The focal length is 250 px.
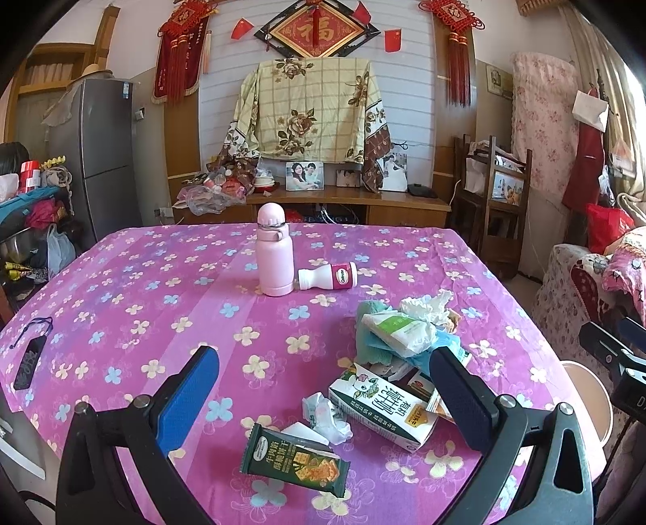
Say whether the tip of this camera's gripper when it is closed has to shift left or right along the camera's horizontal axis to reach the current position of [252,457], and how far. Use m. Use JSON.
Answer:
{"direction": "left", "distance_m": 0.061}

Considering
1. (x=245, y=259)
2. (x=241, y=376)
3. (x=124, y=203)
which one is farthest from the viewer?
(x=124, y=203)

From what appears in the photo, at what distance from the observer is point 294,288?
486 millimetres

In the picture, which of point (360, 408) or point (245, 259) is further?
point (245, 259)

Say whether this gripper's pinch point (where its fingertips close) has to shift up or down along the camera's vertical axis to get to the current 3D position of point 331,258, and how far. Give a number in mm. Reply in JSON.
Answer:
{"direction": "up", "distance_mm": 81}

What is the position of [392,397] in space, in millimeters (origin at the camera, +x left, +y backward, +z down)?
(-74, -234, 128)

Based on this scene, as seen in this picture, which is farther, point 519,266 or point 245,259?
point 519,266

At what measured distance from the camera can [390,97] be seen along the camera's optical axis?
1360 millimetres

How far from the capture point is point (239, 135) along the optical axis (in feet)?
4.374

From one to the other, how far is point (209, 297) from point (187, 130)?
173.6 cm

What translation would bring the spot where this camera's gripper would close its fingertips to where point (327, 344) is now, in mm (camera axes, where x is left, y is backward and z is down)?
(-7, -227, 65)

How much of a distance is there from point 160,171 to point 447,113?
2.314 meters

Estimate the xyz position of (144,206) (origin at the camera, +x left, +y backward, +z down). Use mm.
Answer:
(1625, -1774, -644)

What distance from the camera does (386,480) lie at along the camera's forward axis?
180 millimetres

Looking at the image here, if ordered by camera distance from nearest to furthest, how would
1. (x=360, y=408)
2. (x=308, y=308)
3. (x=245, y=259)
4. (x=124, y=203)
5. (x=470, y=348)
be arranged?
(x=360, y=408)
(x=470, y=348)
(x=308, y=308)
(x=245, y=259)
(x=124, y=203)

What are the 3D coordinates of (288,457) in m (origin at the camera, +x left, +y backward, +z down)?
(0.029, -0.170, 0.153)

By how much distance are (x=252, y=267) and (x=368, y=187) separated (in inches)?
47.11

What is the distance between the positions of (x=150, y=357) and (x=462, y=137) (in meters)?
2.096

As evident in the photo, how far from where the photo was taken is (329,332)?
0.380m

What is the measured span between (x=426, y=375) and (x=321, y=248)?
46.0cm

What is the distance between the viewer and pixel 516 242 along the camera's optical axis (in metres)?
1.251

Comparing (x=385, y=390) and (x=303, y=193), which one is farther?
(x=303, y=193)

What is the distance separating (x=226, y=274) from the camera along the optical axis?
54.0 cm

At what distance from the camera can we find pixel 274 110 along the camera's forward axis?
133.8 cm

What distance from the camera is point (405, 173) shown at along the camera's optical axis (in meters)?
1.608

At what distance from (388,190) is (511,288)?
1097mm

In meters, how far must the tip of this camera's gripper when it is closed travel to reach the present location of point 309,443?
0.122
